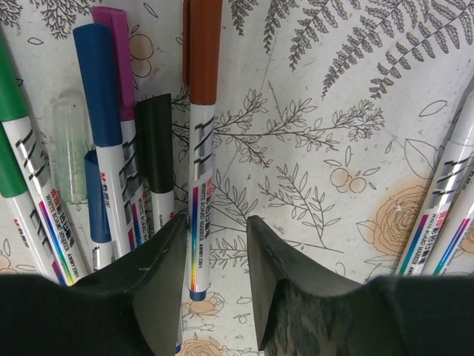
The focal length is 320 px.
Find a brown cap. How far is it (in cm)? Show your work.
Location: (205, 85)
Opposite edges: (183, 51), (219, 52)
Apparent size = sqrt((219 - 183)^2 + (52 - 51)^2) = 36 px
True size: about 1.4 cm
Distance = focal length * true size / apparent size = 320 * 1.4 / 36 = 12.4 cm
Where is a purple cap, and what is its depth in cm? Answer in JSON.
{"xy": [109, 16], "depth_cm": 11.2}
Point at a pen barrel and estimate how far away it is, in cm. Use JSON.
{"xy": [456, 155], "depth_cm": 14.3}
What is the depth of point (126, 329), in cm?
5.7
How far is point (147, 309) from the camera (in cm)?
6.6
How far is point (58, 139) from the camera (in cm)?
13.8
